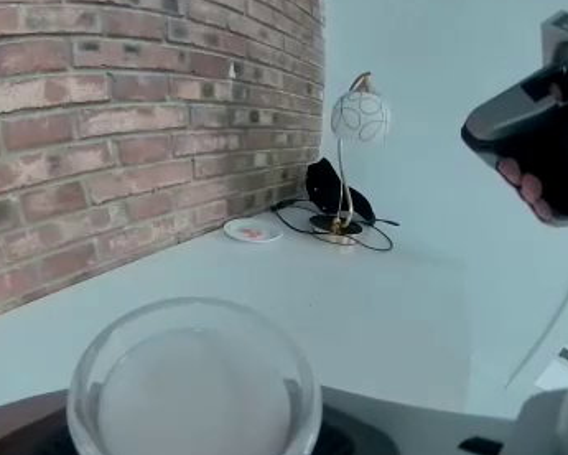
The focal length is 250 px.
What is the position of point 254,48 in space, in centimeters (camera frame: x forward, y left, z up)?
(59.1, 4.5, 46.0)

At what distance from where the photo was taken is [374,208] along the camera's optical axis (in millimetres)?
998

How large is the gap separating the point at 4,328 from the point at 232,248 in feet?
1.56

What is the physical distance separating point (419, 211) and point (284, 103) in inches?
23.48

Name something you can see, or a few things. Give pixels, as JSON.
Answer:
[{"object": "cup", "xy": [195, 412]}]

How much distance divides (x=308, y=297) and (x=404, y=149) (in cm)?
73.1

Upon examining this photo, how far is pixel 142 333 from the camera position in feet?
0.26

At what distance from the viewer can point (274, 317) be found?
365mm

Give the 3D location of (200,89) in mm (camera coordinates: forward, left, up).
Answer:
(481, 157, 297)

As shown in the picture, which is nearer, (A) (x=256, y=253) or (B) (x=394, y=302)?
(B) (x=394, y=302)

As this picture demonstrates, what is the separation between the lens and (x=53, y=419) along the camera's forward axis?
42mm

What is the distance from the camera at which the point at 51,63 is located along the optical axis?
0.744ft

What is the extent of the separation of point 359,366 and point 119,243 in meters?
0.45

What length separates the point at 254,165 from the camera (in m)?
0.71

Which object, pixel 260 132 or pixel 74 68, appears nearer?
pixel 74 68

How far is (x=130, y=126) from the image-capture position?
36.9 centimetres

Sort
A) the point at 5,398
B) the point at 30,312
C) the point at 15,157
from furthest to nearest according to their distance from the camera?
the point at 30,312
the point at 15,157
the point at 5,398

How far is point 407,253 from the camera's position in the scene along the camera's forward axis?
68.5 cm
